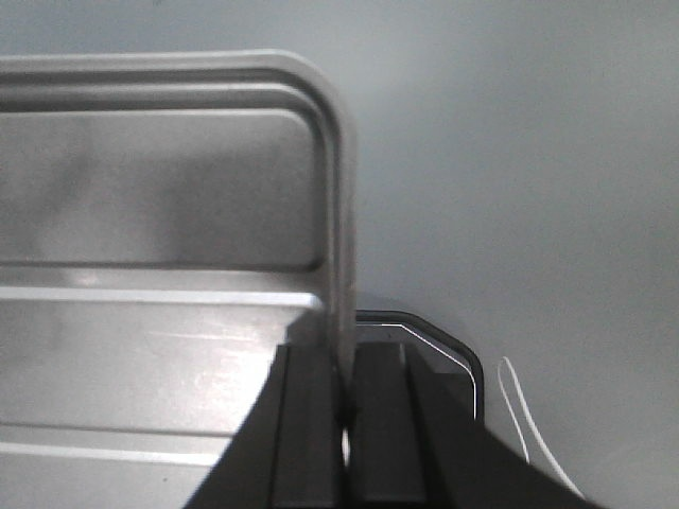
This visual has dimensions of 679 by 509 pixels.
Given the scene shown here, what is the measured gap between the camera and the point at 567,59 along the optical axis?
3.419ft

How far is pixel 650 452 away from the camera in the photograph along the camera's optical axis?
106.3 centimetres

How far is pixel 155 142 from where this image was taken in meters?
0.113

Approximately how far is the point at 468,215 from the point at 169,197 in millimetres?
830

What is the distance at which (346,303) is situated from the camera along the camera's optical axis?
0.127 m

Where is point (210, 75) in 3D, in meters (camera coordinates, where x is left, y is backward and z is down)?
(0.029, -0.121, -0.037)

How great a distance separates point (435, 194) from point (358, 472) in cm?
96.9

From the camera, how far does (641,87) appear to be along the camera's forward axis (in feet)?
3.351

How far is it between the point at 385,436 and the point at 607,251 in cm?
97.9

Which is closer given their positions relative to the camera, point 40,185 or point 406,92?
point 40,185

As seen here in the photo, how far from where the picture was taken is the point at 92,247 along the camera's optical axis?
119 mm

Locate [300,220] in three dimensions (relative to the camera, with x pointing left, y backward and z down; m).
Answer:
(0.008, -0.116, -0.004)

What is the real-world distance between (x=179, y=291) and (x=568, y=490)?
0.278 ft

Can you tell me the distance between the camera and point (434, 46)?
1.003 meters

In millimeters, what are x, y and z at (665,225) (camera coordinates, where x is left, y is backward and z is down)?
(-627, -1015, -22)

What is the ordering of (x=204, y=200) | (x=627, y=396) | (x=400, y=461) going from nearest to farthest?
1. (x=400, y=461)
2. (x=204, y=200)
3. (x=627, y=396)

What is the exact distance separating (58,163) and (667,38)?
1.176 m

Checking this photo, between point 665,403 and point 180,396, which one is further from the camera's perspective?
point 665,403

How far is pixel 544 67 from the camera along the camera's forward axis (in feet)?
3.382

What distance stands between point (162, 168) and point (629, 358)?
101.3 cm

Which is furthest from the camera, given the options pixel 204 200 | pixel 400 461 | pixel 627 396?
pixel 627 396

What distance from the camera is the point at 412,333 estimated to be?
96.1cm

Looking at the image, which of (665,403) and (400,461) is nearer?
(400,461)
